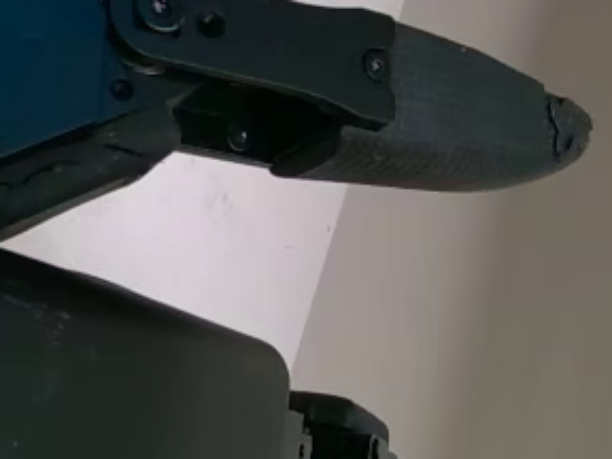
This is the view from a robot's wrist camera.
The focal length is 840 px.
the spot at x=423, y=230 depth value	911 mm
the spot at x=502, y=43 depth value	985 mm
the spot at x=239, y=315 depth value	623 mm
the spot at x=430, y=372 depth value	855 mm
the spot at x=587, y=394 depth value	821 mm
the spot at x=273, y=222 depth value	655 mm
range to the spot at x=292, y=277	719 mm
